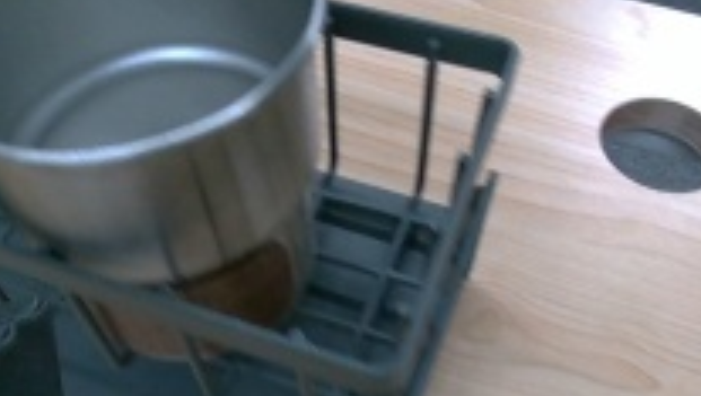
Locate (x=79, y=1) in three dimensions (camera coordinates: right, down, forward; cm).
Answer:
(-6.5, -4.6, 18.2)

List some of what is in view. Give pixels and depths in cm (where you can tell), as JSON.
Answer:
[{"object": "steel cup", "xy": [116, 86], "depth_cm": 18.8}, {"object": "black wire basket", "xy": [391, 377]}]

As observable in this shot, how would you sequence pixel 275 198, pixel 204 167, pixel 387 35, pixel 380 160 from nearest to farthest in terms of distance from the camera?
pixel 204 167 < pixel 275 198 < pixel 387 35 < pixel 380 160

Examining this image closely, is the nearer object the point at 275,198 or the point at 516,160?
the point at 275,198

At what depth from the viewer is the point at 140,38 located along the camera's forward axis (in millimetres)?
190

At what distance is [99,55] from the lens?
0.189 meters

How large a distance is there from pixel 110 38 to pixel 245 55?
0.111 feet

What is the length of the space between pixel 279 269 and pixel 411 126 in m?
0.138

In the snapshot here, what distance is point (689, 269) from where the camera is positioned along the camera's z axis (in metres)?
0.255

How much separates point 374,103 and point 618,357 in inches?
5.48

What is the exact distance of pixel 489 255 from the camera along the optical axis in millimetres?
260

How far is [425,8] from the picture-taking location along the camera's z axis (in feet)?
1.132

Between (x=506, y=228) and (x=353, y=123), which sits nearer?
(x=506, y=228)

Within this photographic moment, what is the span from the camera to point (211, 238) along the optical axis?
0.485 ft

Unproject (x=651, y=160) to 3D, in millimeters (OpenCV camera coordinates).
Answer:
(128, -16, 314)

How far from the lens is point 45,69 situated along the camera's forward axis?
18.3cm

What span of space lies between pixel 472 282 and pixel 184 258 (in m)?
0.130

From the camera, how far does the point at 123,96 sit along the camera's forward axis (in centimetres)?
18.6
